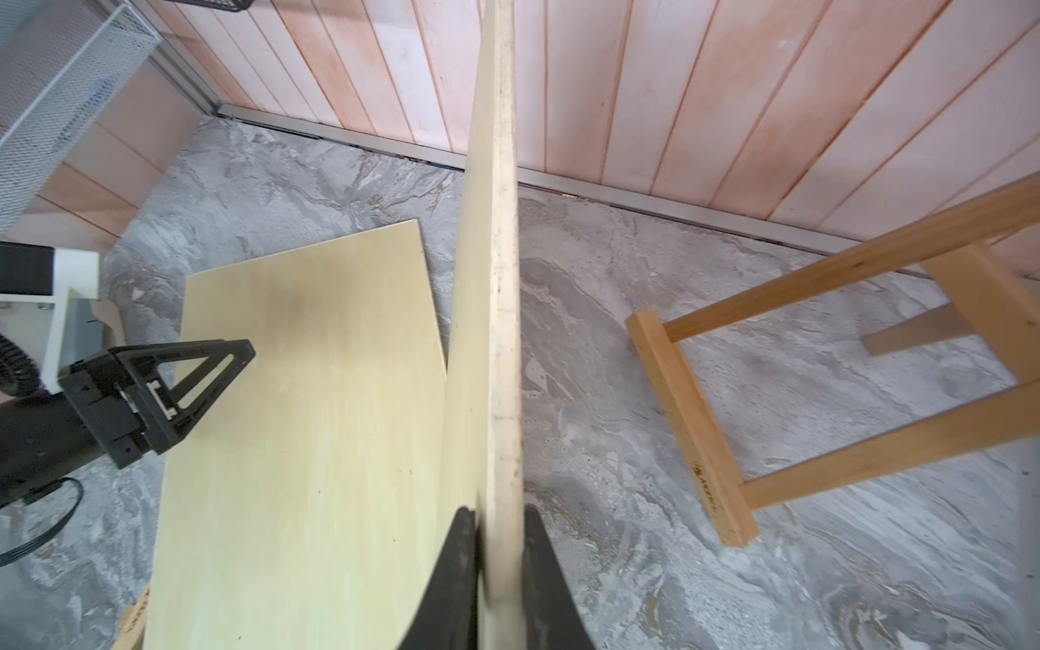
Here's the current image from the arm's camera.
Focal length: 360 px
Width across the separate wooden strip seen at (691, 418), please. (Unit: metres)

About 0.038 m

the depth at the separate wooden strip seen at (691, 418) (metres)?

About 0.322 m

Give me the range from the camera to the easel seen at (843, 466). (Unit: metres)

About 0.232 m

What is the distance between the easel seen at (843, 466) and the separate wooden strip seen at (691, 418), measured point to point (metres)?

About 0.103 m

